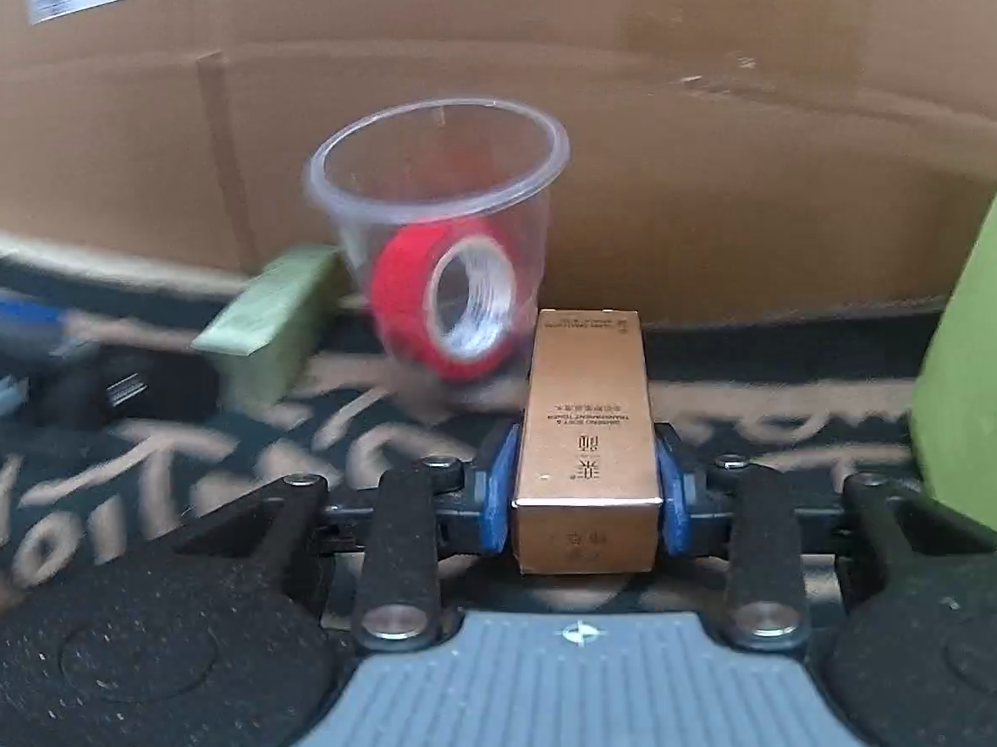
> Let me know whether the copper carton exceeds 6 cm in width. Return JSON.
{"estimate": false}
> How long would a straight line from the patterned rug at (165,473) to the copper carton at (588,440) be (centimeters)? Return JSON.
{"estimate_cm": 12.1}
